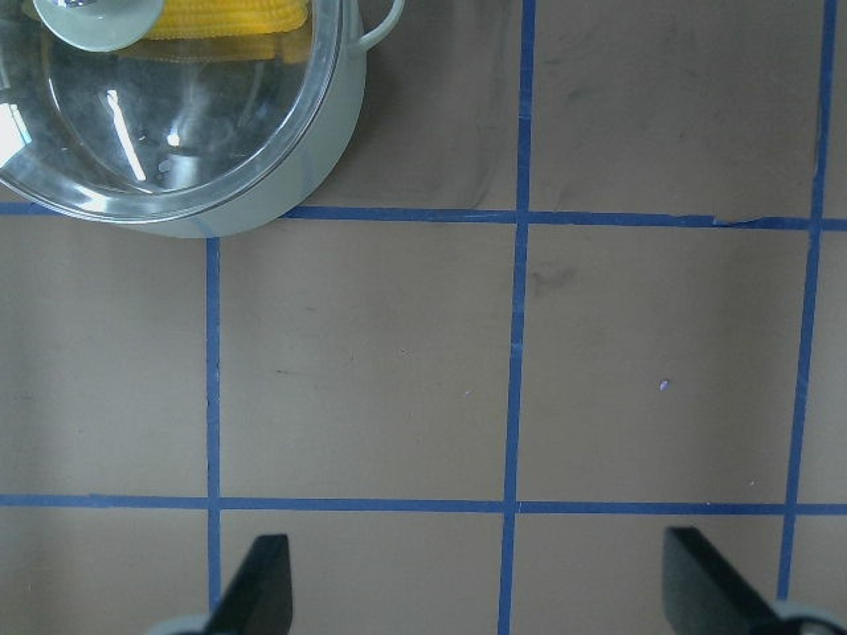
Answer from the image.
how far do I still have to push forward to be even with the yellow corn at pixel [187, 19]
Along the tool axis, the yellow corn at pixel [187, 19] sits beyond the tool tip by 24.6 cm.
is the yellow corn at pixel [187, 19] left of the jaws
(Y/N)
Y
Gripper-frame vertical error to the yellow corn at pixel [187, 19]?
The gripper's vertical error to the yellow corn at pixel [187, 19], expressed in its own frame, is 22.5 cm up.
